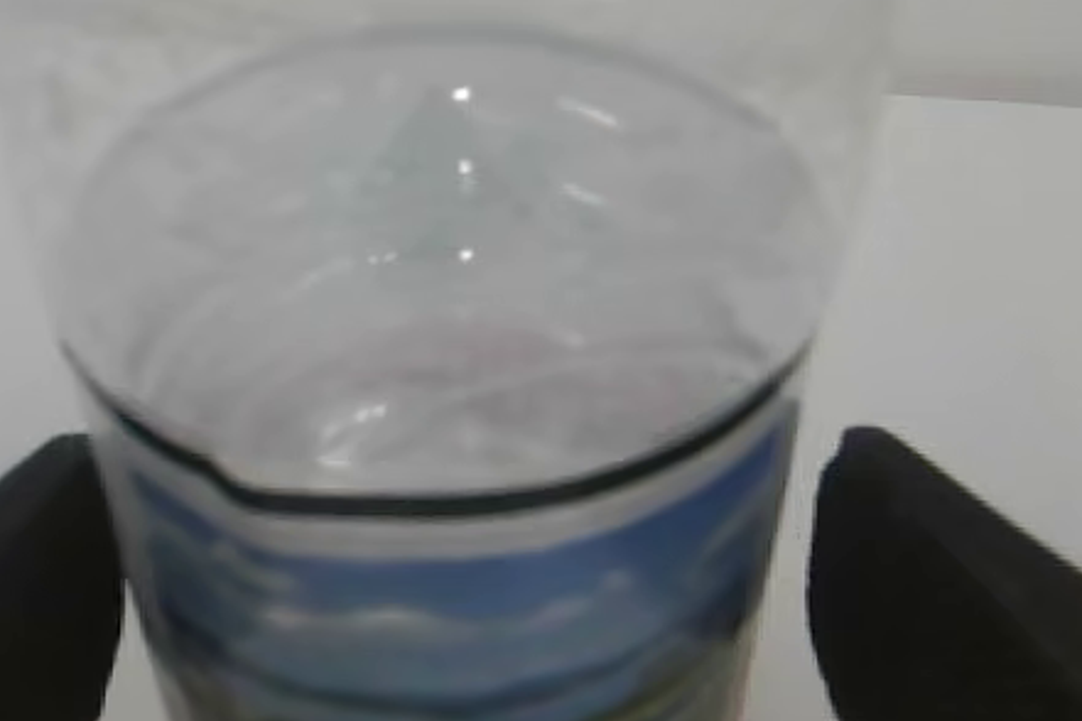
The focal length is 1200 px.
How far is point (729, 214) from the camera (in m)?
0.28
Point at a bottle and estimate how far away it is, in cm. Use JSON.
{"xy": [435, 13], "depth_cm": 33.7}
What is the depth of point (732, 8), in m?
0.33
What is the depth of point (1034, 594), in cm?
8.0
